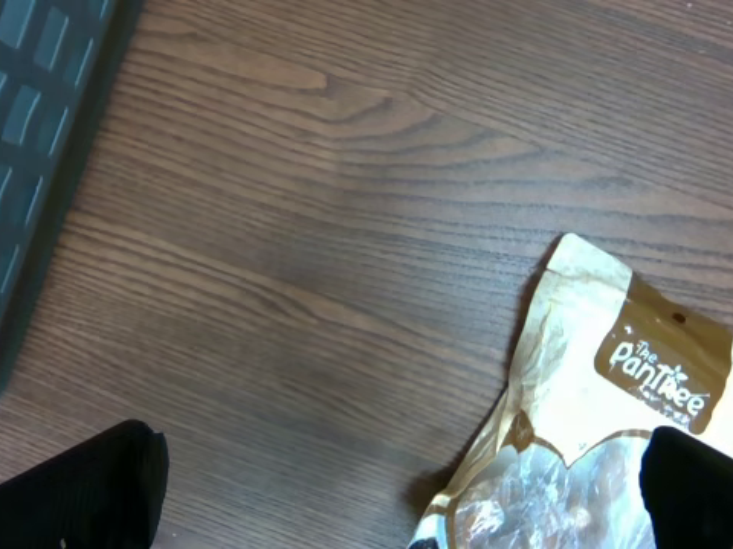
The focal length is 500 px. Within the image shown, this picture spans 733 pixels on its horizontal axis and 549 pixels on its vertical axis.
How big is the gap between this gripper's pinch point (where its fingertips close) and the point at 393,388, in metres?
0.195

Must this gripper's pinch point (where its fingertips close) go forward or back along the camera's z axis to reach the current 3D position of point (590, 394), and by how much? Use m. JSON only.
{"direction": "forward", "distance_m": 0.156}

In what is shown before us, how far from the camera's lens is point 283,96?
293 mm

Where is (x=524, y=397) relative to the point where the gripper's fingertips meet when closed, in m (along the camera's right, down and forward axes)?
(0.080, 0.031, 0.164)

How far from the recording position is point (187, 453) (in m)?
0.295

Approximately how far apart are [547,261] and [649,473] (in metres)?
0.203

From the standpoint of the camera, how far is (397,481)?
286mm

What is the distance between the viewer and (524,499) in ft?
0.816

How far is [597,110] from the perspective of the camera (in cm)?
28.0

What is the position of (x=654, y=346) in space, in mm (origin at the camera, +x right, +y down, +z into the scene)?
(152, 38, 252)

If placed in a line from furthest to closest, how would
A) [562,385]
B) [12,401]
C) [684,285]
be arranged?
[12,401] > [684,285] > [562,385]

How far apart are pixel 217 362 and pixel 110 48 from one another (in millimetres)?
183

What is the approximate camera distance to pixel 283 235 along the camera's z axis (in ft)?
0.958

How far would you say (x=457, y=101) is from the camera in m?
0.286

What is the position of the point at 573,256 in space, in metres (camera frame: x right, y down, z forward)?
(0.115, -0.010, 0.270)

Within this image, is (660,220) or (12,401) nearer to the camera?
(660,220)

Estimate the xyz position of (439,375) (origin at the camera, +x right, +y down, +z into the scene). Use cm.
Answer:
(4.2, 5.9, 28.5)

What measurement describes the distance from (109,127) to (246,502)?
23.5 cm

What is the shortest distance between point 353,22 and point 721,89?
21.9 centimetres

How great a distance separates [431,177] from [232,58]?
13.6 centimetres

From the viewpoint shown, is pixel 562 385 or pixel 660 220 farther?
pixel 660 220

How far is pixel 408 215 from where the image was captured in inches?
11.30

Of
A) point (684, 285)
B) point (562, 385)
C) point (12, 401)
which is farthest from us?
point (12, 401)

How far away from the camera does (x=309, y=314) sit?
0.290 m

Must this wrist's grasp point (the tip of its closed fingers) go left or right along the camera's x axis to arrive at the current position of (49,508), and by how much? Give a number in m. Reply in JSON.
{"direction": "left", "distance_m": 0.048}

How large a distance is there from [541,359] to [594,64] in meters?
0.174

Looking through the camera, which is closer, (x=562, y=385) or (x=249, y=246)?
(x=562, y=385)
